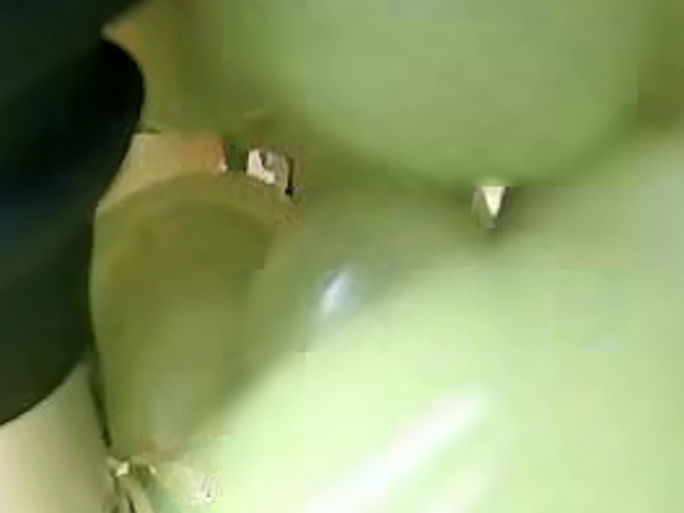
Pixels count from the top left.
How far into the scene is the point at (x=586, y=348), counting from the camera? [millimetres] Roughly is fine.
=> 70 millimeters.
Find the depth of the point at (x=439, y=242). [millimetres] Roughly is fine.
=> 79 millimeters.
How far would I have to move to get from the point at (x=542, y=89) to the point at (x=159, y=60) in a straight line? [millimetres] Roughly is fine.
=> 35 millimeters.
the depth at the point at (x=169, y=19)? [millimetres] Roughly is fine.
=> 76 millimeters.
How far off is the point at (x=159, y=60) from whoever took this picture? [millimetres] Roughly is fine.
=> 80 millimeters.
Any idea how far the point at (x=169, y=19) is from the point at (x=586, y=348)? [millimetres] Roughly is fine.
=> 46 millimeters.
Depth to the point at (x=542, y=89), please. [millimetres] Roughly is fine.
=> 67 millimeters.
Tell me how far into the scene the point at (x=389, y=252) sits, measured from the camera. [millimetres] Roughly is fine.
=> 79 millimeters.
